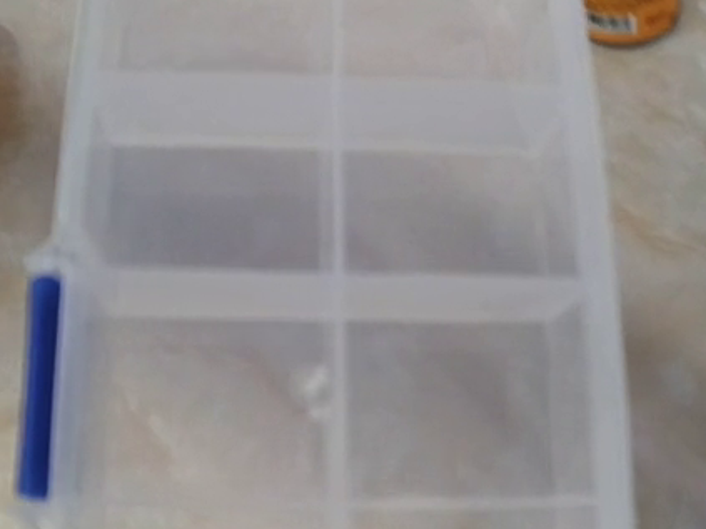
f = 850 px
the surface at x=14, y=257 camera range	38 centimeters
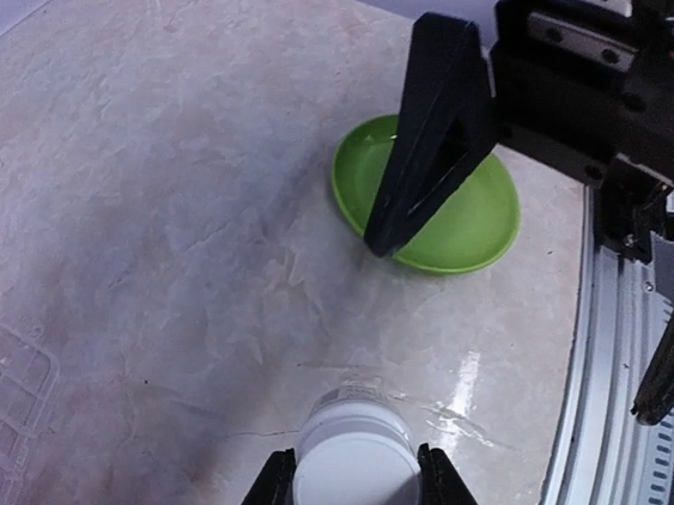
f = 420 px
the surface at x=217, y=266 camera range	27 centimeters
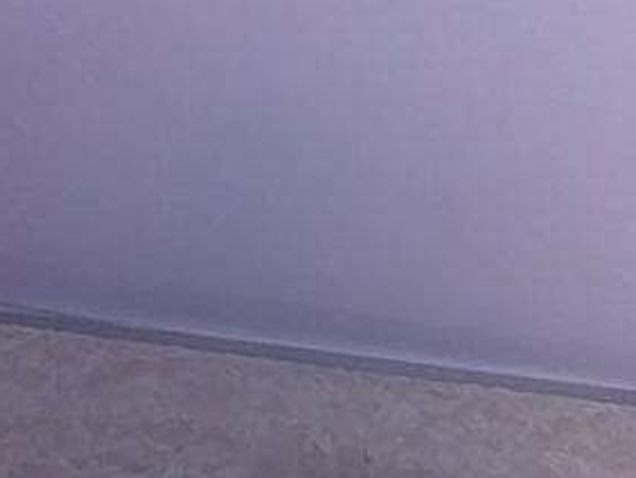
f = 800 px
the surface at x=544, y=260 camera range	62 centimeters
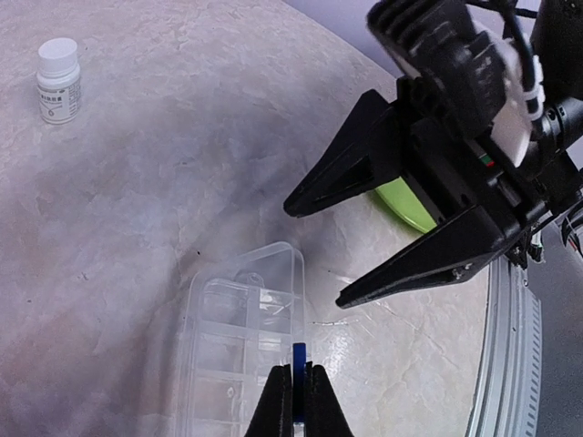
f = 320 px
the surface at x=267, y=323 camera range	19 centimeters
